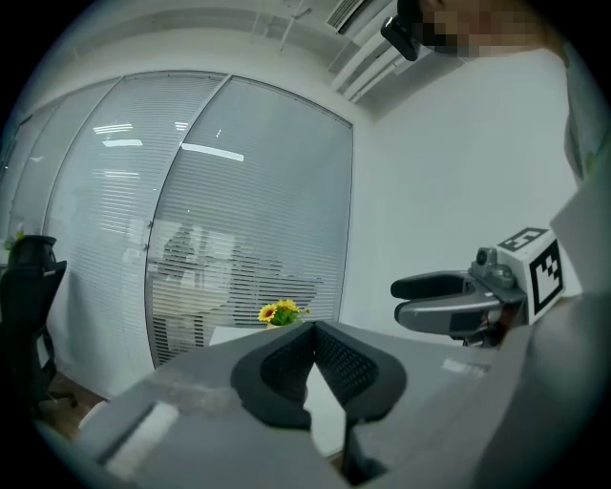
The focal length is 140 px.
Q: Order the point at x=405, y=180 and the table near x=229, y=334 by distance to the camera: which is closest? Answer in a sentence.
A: In the comparison between the point at x=405, y=180 and the table near x=229, y=334, the closer to the camera is the table near x=229, y=334.
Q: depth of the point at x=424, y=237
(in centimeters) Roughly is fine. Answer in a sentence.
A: Along the camera's viewing axis, the point at x=424, y=237 is 65 centimeters out.
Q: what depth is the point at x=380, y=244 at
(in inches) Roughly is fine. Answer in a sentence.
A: The distance between the lens and the point at x=380, y=244 is 31 inches.
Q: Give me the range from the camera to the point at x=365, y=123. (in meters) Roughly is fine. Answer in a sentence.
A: Measured from the camera, the point at x=365, y=123 is 1.04 meters away.
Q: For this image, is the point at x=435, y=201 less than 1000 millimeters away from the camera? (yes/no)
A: Yes.
